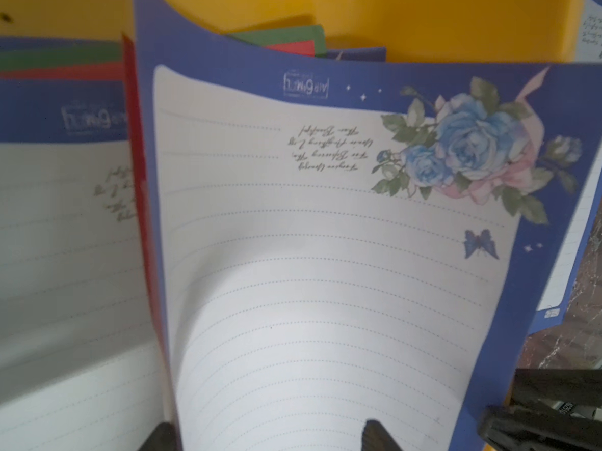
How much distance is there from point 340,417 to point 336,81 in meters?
0.127

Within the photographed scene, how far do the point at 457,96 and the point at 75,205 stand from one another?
0.120 m

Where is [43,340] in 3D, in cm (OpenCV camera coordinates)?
(-7.9, 3.3, 9.6)

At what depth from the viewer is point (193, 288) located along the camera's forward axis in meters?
0.110

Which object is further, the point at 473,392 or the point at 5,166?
the point at 473,392

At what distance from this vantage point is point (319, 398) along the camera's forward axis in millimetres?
145

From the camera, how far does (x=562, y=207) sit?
0.378 ft

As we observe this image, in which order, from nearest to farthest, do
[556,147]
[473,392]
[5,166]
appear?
[5,166]
[556,147]
[473,392]

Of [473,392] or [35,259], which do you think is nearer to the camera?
[35,259]

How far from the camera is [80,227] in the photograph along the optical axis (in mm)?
97

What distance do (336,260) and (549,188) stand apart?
7.0 cm

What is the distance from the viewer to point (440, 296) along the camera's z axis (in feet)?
0.433

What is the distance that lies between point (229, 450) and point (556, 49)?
17.2cm

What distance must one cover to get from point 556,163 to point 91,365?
0.158m

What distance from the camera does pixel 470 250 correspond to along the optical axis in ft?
0.413

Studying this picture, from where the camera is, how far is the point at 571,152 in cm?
11.1

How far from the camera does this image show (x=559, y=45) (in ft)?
0.378

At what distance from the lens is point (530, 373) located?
132 mm

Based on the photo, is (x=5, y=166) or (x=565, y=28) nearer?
(x=5, y=166)

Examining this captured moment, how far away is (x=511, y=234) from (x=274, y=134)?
85 mm

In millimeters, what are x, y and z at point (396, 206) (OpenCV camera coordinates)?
(34, -6, 128)

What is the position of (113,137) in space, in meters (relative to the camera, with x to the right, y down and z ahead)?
(-0.056, -0.024, 0.098)

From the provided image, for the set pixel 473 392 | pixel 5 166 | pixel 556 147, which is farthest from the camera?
pixel 473 392
